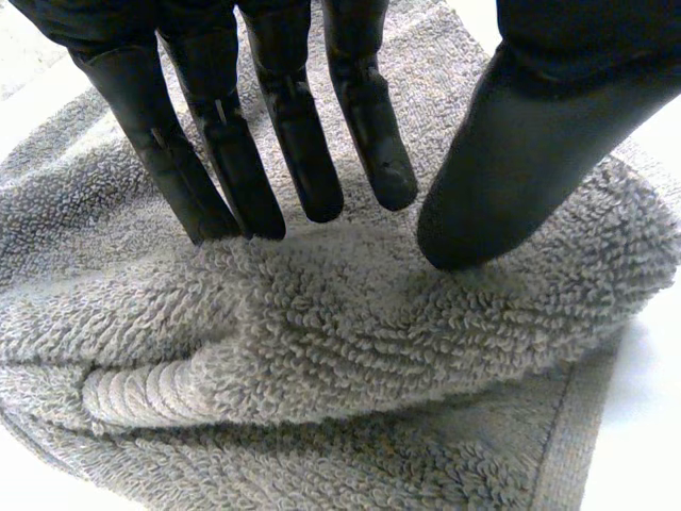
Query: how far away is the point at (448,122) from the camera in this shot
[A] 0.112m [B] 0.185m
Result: B
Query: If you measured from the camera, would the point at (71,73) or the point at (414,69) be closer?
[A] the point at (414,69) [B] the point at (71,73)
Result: A
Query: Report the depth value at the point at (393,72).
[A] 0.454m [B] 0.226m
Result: B
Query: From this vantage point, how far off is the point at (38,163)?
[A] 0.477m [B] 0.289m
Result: B
